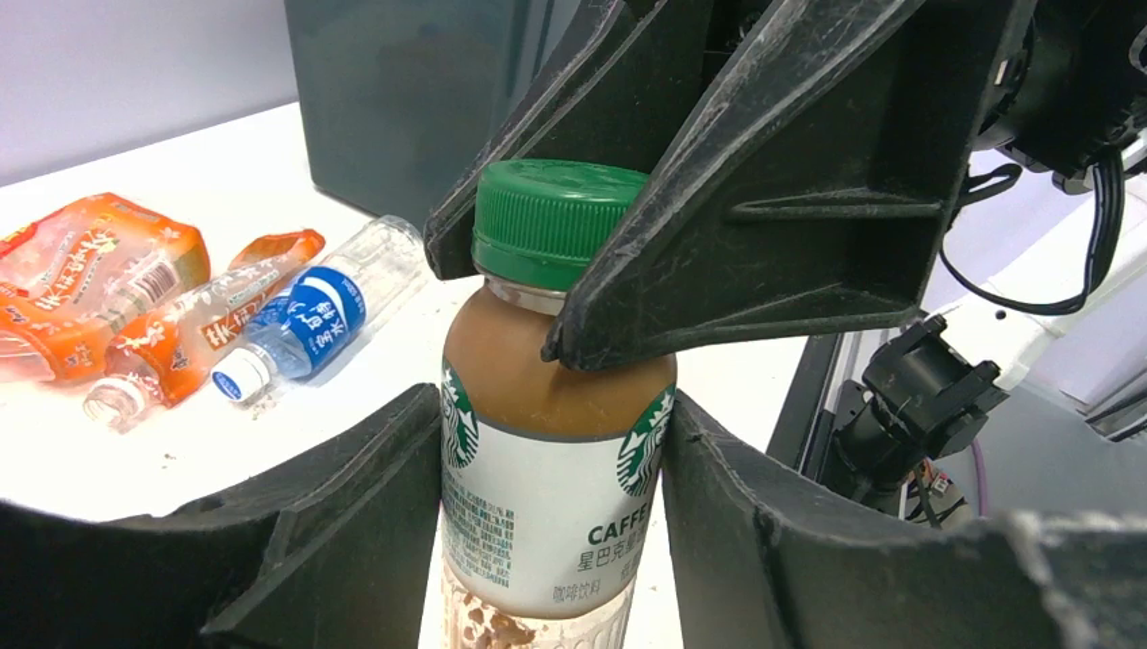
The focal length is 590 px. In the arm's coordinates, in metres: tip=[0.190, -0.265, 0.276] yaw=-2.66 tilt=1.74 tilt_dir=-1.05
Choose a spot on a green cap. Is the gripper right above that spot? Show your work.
Green cap: pixel (551, 203)
Spot straight below the gripper: (550, 398)
Gap right in the picture ≈ -0.013 m
Gap up in the picture ≈ -0.016 m, after correcting for the viewing angle (in raw pixels, the point is above the landing spot)
Picture right, in the arm's axes = (cos(yaw), sin(yaw)) = (cos(-2.66), sin(-2.66)) = (-0.886, -0.463)
Picture up, in the arm's axes = (-sin(yaw), cos(yaw)) = (0.463, -0.886)
Move = gap right × picture right + gap up × picture up = -0.013 × (-0.886, -0.463) + (-0.016) × (0.463, -0.886) = (0.004, 0.020) m
New position = tip + move = (0.190, -0.265) + (0.004, 0.020) = (0.194, -0.245) m
Length of the move = √(0.004² + 0.020²) = 0.02040 m
Lined up (within 0.02 m)? 0.02040 ≥ 0.02, so no
